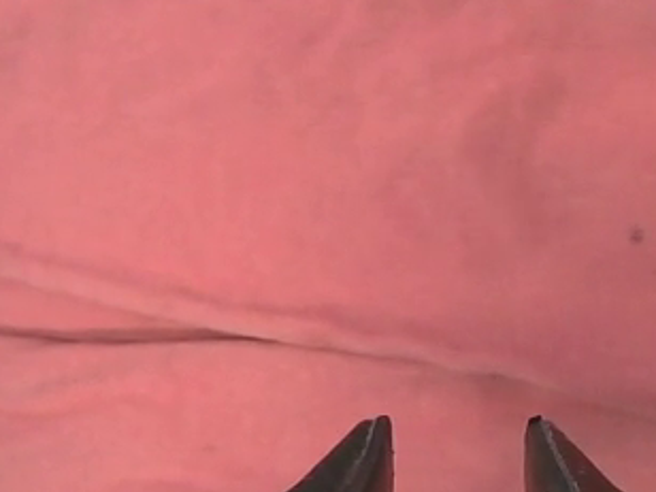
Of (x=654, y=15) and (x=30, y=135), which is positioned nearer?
(x=654, y=15)

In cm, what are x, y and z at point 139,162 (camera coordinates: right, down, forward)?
(-5.0, -2.2, 24.3)

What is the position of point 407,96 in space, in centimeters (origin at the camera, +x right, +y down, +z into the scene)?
(2.0, -3.6, 20.7)

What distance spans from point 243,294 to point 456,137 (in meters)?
0.074

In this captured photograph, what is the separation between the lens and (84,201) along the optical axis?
0.252 meters

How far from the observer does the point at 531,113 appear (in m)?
0.195

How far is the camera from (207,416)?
0.245 metres

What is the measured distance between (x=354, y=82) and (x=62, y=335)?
0.393 ft

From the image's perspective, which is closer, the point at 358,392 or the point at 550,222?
the point at 550,222

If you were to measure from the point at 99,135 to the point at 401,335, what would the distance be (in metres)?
0.101

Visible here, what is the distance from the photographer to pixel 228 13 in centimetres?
22.5

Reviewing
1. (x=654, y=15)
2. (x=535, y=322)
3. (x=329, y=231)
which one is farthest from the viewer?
(x=329, y=231)

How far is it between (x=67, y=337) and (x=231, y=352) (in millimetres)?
56

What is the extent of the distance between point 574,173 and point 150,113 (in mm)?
115

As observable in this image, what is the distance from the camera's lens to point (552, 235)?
0.196 metres

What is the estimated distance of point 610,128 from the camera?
18.8cm

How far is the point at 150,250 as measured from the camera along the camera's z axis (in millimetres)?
245

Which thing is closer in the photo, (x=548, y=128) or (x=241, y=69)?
(x=548, y=128)

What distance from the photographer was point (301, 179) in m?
0.223

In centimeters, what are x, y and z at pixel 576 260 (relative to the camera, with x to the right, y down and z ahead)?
(5.9, 0.3, 19.5)

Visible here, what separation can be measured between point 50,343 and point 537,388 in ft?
0.487

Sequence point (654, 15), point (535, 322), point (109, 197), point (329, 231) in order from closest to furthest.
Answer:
point (654, 15), point (535, 322), point (329, 231), point (109, 197)

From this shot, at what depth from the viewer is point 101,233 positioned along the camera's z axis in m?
0.251
